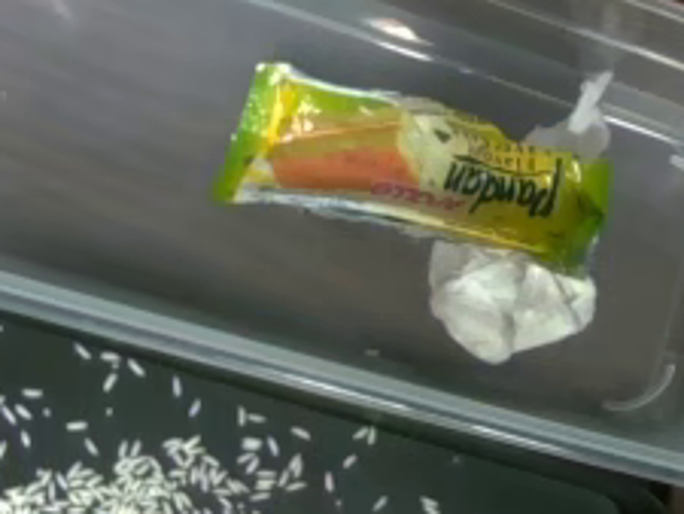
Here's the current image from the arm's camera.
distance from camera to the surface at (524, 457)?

36.6 centimeters

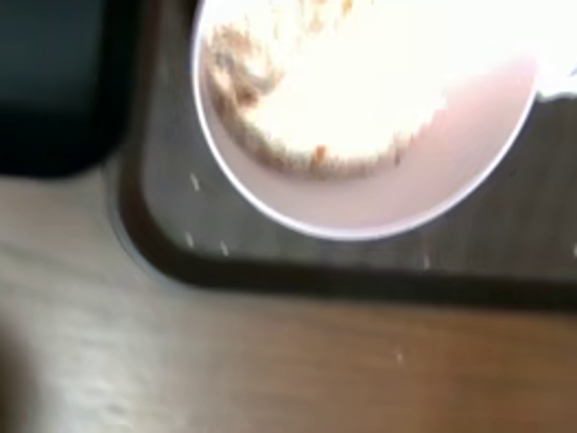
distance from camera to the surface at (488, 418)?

36.3 centimeters

